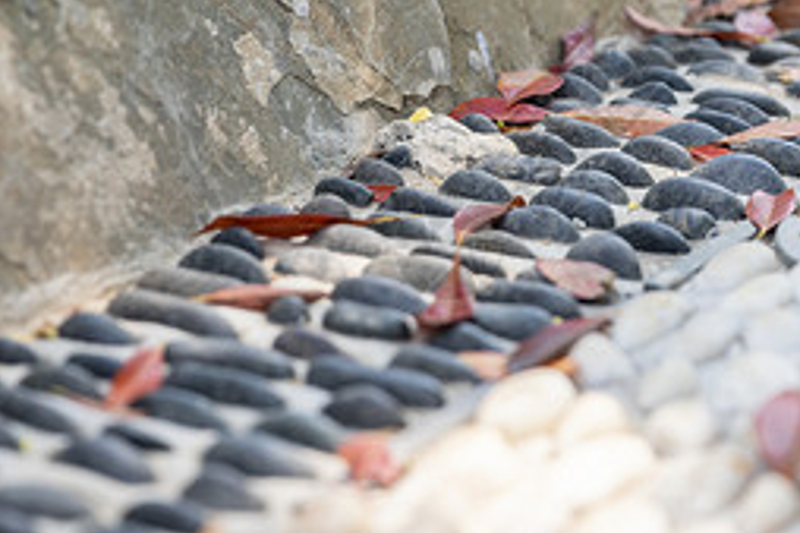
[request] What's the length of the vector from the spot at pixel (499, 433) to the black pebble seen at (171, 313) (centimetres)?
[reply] It comes to 14.8 centimetres.
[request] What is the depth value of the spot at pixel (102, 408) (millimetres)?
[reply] Its depth is about 884 millimetres.
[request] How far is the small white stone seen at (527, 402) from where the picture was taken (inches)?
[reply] 34.5 inches, roughly.
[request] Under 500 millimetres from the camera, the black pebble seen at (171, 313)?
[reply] No.
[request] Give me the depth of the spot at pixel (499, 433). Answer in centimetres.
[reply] It's roughly 86.3 centimetres from the lens.
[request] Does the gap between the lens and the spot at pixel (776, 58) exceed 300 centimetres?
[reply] No.
